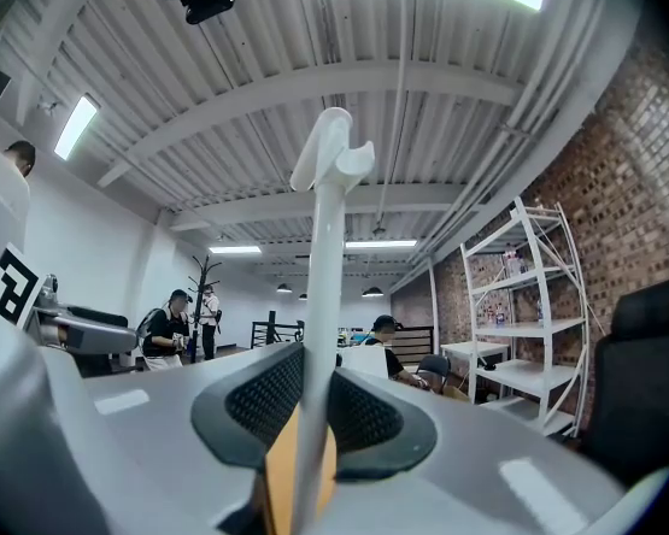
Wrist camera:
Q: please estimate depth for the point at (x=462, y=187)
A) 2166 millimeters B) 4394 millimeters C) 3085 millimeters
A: A)
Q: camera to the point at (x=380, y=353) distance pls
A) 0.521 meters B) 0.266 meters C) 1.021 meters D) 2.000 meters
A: A)
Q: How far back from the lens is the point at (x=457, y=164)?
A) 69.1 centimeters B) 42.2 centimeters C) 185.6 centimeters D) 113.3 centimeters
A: C)
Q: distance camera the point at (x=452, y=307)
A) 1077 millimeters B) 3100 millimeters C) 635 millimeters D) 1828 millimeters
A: B)
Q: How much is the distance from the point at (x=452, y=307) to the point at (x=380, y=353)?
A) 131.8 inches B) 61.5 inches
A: A)
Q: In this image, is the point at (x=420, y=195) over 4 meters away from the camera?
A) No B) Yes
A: A)
